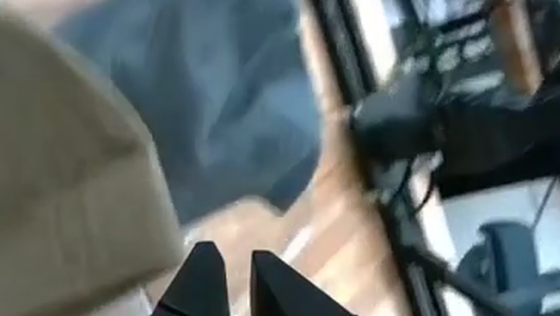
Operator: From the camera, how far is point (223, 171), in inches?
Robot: I'd say 12.0 in.
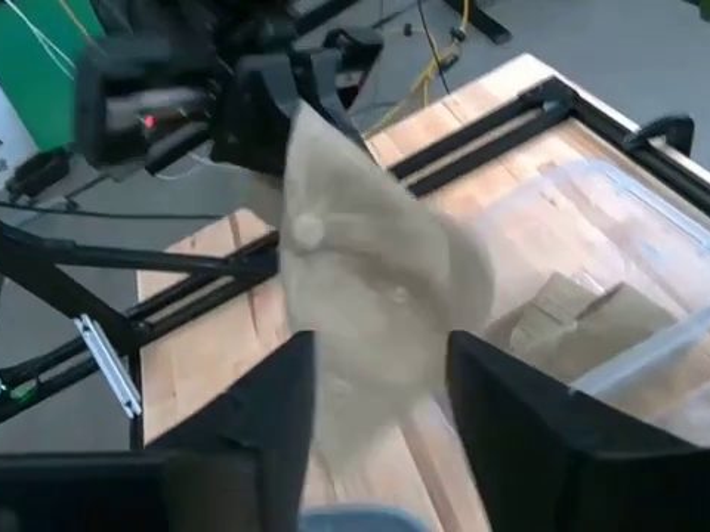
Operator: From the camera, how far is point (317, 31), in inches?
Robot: I'd say 10.6 in.
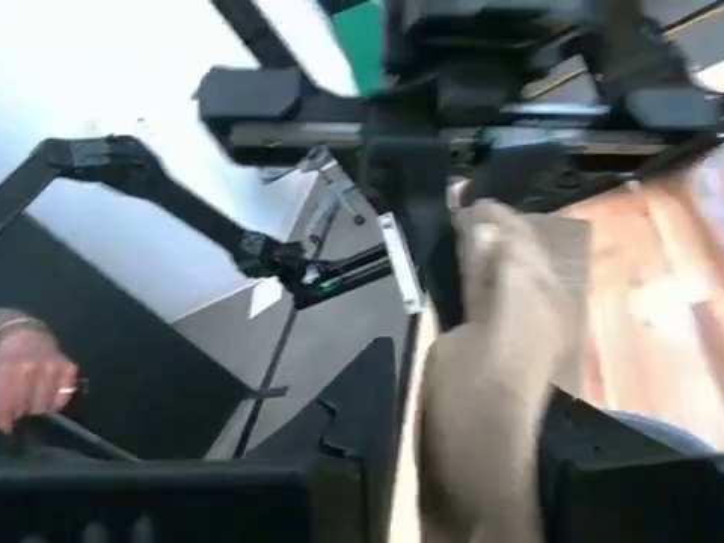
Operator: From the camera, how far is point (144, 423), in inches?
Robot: I'd say 84.1 in.
